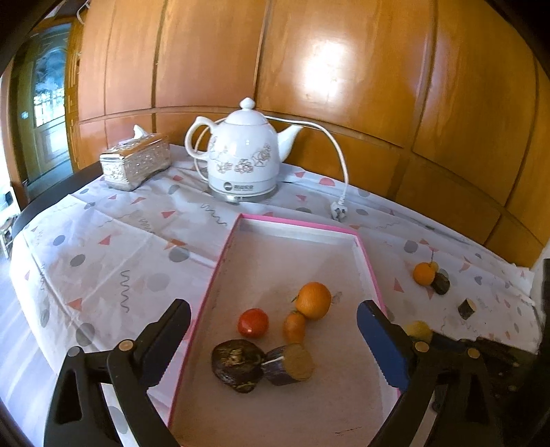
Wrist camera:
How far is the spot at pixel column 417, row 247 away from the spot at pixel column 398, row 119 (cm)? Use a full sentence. A straight line from the spot at pixel column 417, row 247 to the spot at pixel column 398, row 119 would be 28.5 cm long.
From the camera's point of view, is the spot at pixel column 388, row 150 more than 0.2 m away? yes
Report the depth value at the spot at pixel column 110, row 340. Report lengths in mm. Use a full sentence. The camera is separated from the spot at pixel column 110, row 340 by 153 mm.
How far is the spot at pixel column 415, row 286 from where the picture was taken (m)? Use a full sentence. Along the camera's viewing axis, the spot at pixel column 415, row 286 is 0.281 m out.
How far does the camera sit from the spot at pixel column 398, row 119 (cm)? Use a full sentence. The spot at pixel column 398, row 119 lies at roughly 35.7 cm from the camera.
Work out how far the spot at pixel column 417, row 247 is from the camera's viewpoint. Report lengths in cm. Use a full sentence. The spot at pixel column 417, row 247 appears at a camera distance of 33.9 cm.
